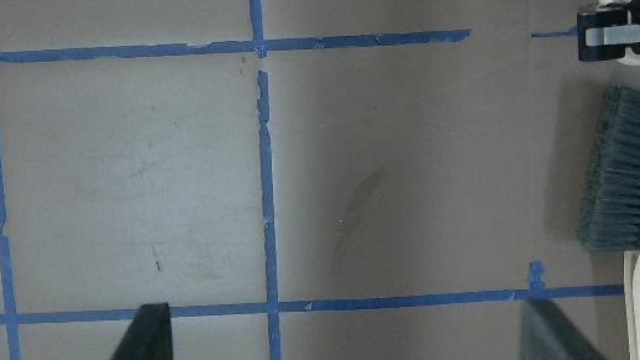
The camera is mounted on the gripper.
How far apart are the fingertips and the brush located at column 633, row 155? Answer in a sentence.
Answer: Measured at the fingertips, my distance to the brush located at column 633, row 155 is 44.1 centimetres.
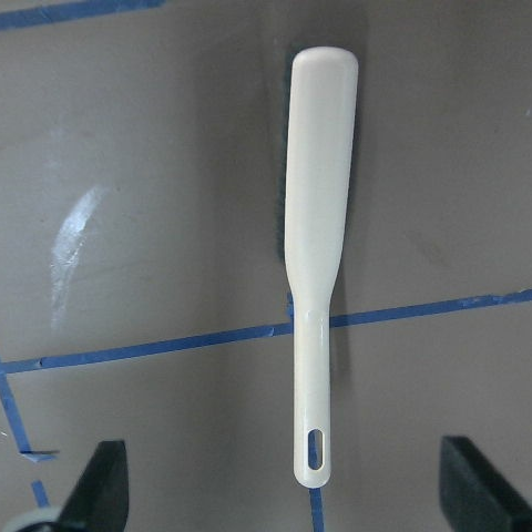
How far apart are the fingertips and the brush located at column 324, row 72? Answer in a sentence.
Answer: Measured at the fingertips, my distance to the brush located at column 324, row 72 is 21.7 centimetres.
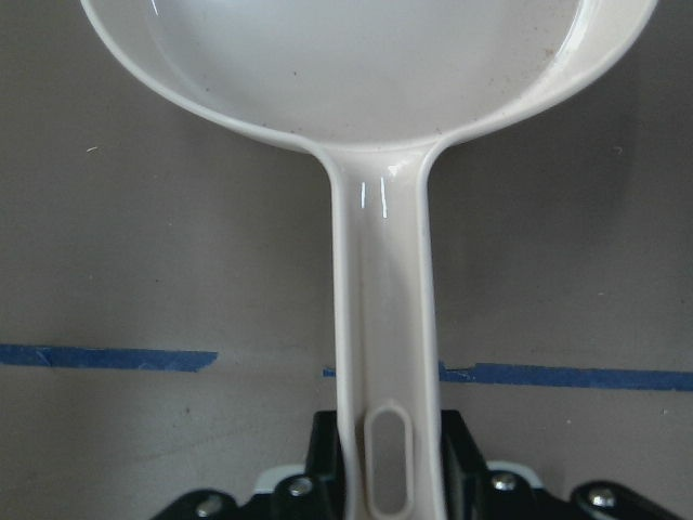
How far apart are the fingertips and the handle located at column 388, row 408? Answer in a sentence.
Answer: Measured at the fingertips, my distance to the handle located at column 388, row 408 is 2.0 centimetres.
